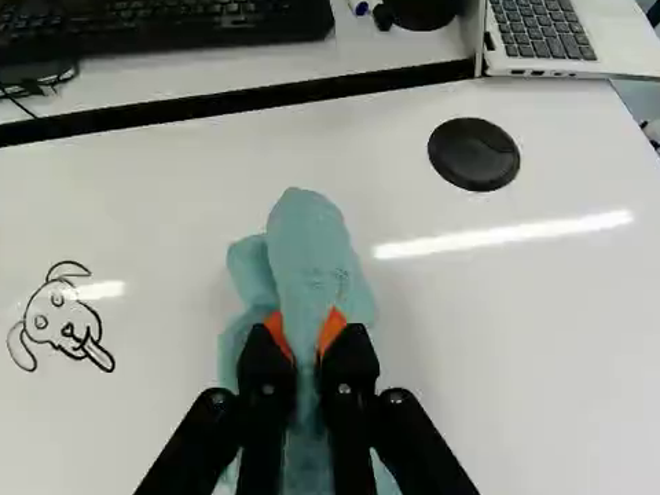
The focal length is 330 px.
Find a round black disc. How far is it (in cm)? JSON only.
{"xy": [476, 154], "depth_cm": 32.8}
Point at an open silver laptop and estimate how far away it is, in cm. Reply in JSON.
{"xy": [641, 55], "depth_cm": 35.6}
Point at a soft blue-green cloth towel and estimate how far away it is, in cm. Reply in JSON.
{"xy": [314, 246], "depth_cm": 16.4}
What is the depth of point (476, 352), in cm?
26.2
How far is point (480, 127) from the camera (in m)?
0.340
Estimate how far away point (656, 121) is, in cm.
111.0
